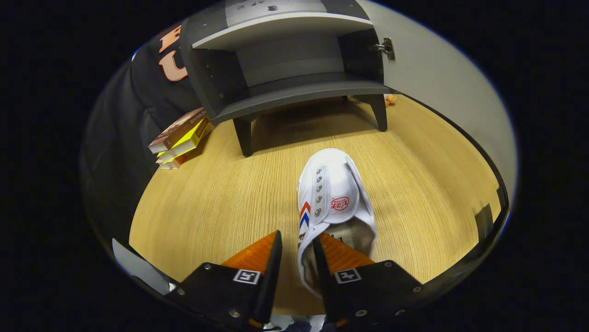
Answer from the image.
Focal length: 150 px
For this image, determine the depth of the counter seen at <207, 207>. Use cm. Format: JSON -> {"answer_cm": 24.6}
